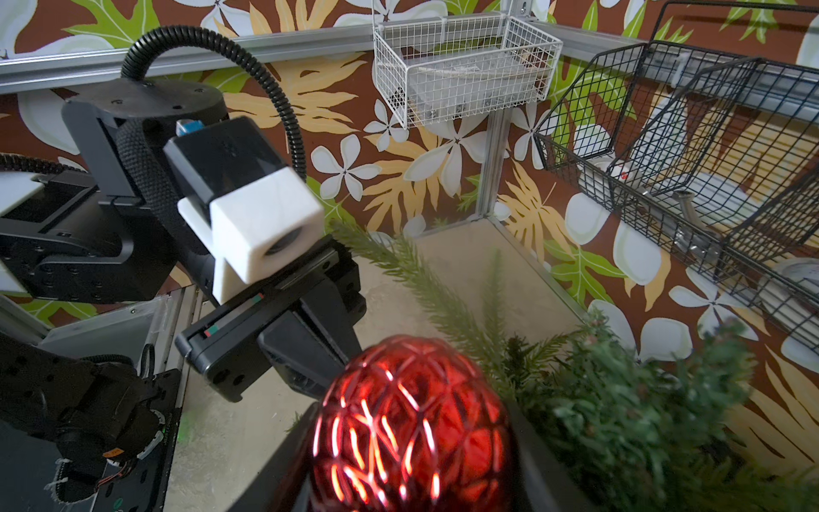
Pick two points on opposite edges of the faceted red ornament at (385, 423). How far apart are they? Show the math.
True size ≈ 4.7 cm
Edge pixels: (317, 423), (508, 423)
Apparent size = 508 - 317 = 191 px
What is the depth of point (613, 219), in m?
0.482
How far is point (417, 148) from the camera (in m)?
0.651
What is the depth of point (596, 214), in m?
0.510
